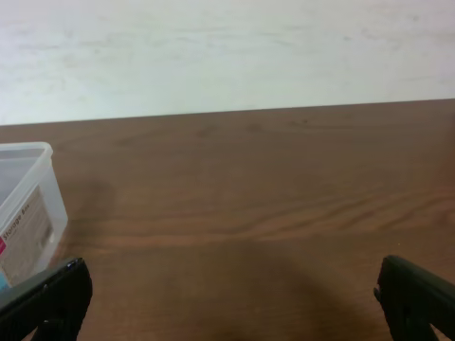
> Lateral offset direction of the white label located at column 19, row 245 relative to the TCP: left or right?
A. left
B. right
A
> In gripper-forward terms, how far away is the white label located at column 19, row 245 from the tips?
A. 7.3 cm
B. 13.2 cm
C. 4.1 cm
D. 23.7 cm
B
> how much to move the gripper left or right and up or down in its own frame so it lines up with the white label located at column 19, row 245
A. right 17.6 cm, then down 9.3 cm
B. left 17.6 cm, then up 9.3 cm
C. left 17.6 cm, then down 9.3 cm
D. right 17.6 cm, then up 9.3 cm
C
